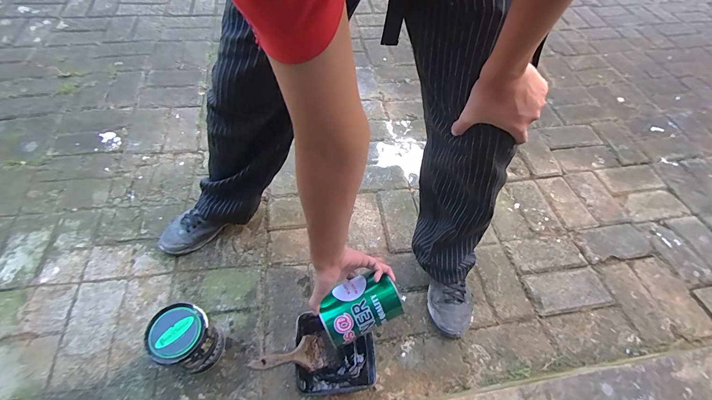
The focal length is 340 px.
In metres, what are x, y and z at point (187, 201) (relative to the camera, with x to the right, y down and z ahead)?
(-0.470, 0.005, 0.937)

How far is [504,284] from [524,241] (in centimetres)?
16.6

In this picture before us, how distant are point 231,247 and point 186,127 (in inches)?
19.91

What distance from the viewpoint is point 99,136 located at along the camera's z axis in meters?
1.036

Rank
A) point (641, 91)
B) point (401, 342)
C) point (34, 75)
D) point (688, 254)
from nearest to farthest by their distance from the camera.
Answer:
point (401, 342) → point (688, 254) → point (34, 75) → point (641, 91)

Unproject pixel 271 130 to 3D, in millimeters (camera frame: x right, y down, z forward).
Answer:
(-163, -134, 645)

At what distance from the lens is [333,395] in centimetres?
67.8

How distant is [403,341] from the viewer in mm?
754

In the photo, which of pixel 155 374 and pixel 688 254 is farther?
pixel 688 254

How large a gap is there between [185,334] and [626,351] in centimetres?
94.7

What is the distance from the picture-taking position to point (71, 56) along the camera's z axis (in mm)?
1277

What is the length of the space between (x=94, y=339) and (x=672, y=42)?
2.519 meters

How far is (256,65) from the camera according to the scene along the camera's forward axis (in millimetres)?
501

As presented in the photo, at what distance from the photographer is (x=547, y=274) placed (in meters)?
0.877

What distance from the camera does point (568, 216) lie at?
3.313 feet

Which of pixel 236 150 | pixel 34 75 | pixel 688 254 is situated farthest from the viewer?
pixel 34 75

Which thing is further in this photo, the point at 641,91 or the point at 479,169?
the point at 641,91

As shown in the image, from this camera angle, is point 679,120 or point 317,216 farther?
point 679,120

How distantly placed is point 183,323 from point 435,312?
20.65 inches

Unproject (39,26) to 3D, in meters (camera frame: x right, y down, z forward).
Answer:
(-1.288, -0.706, 1.365)

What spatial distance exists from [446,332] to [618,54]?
64.20 inches

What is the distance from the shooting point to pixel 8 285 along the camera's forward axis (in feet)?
2.481

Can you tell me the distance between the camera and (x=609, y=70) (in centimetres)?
148.4
